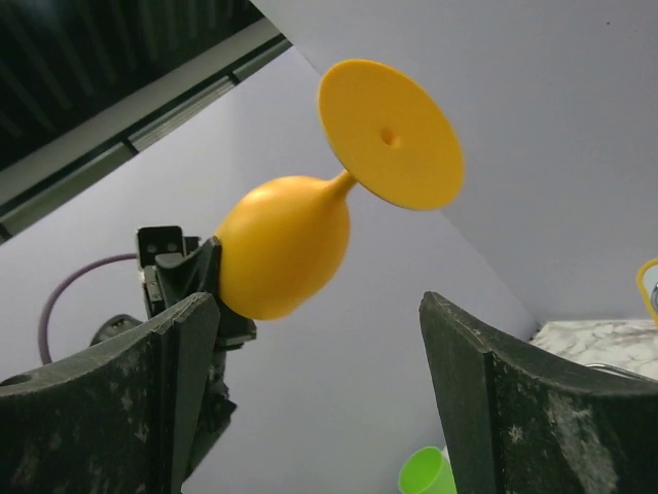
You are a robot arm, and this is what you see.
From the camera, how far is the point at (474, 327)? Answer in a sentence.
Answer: In camera coordinates, the point at (474, 327) has a depth of 10.3 centimeters.
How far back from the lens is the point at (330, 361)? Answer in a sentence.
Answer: From the lens, the point at (330, 361) is about 89.1 centimeters away.
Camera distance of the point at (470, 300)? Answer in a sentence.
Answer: In this image, the depth of the point at (470, 300) is roughly 100.6 centimeters.
